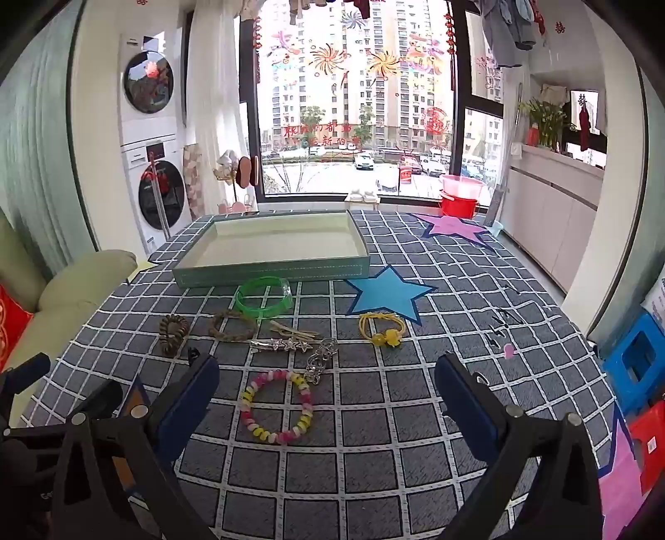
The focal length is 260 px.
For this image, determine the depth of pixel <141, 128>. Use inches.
42 in
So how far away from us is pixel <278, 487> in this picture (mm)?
137 mm
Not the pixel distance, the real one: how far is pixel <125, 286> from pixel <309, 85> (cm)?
207 cm
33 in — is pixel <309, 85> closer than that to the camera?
No
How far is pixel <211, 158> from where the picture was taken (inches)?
70 in
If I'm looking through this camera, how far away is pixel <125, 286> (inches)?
14 in
